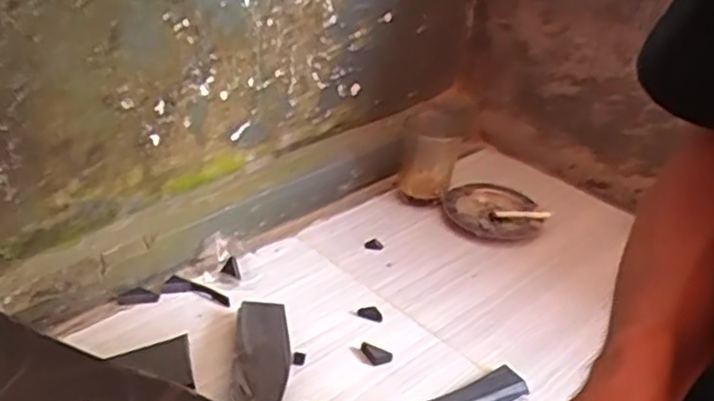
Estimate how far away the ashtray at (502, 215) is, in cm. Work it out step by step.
Edges: (441, 200), (543, 223)
Real span ≈ 12.7 cm
Span in the image = √((543 - 441)² + (223 - 200)²) = 105 px
Focal length ≈ 700 px
Distance from the camera = focal length · real span / span in the image = 700 · 12.7 / 105 = 84.7 cm
